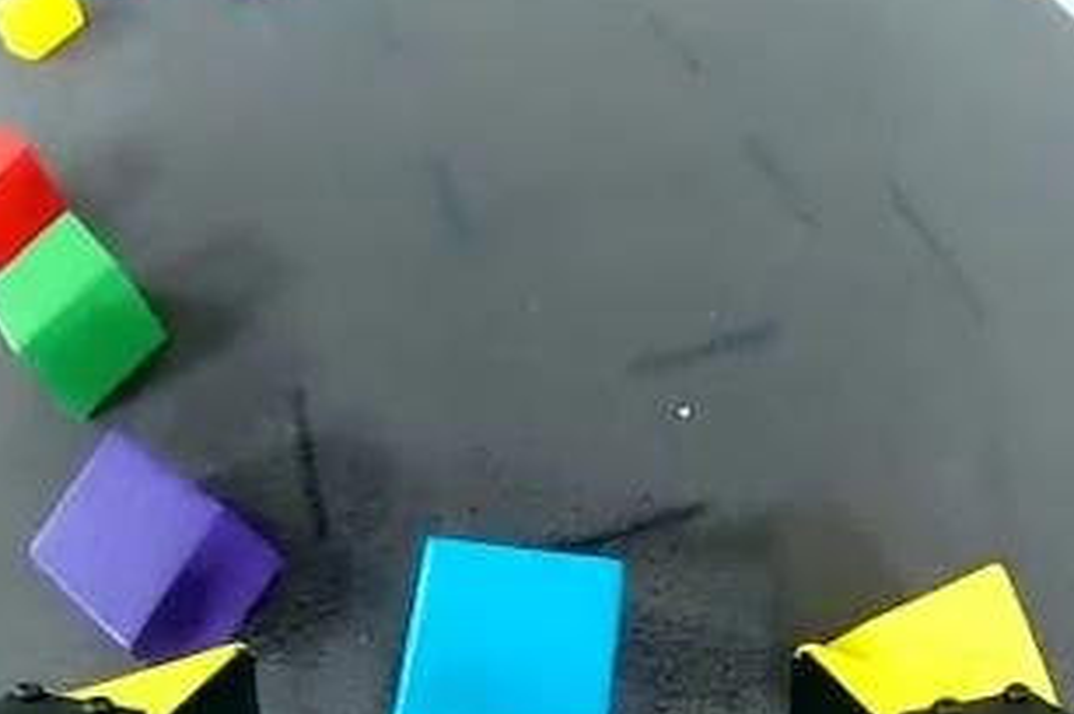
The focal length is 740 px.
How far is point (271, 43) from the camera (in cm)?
21.9
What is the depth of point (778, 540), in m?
0.14
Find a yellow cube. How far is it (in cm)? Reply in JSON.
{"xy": [33, 12], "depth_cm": 21.6}
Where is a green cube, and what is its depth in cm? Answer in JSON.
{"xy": [75, 316], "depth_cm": 13.3}
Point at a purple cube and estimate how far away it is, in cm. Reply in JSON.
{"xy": [166, 565], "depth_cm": 10.3}
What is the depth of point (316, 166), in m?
0.19
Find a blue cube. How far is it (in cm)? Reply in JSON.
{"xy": [516, 631], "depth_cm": 10.0}
